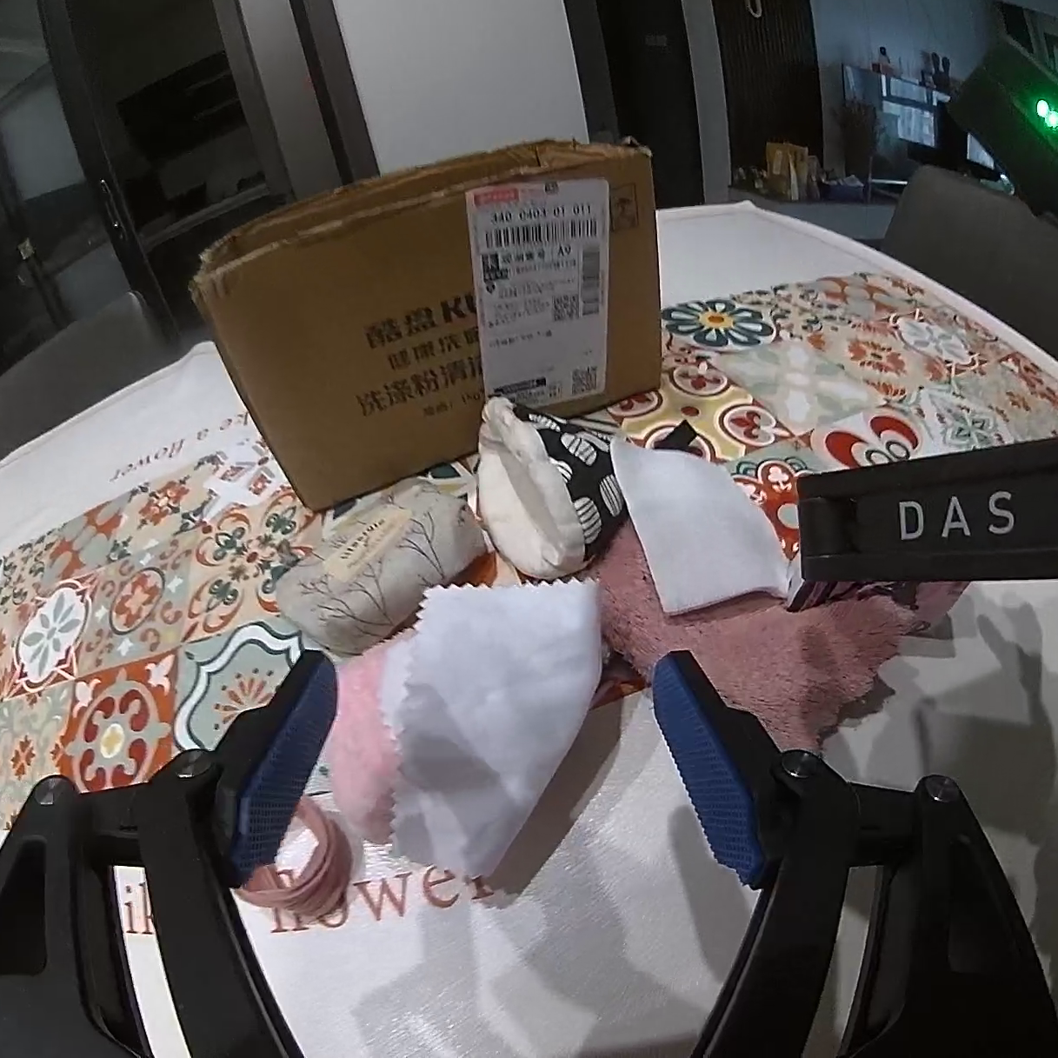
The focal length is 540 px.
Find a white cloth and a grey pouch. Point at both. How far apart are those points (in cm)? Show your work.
White cloth: pixel (709, 545), depth: about 19.8 cm
Grey pouch: pixel (357, 588), depth: about 21.6 cm
Gap in the image plane: about 14.2 cm
Depth gap = 21.6 - 19.8 = 1.8 cm
Distance = sqrt(gap in the image plane^2 + depth gap^2) = sqrt(14.2^2 + 1.8^2) = 14.3 cm
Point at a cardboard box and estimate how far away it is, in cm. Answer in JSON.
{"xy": [337, 306], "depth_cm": 22.4}
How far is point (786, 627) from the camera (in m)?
0.18
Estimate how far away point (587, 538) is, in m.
0.20
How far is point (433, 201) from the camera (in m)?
0.21
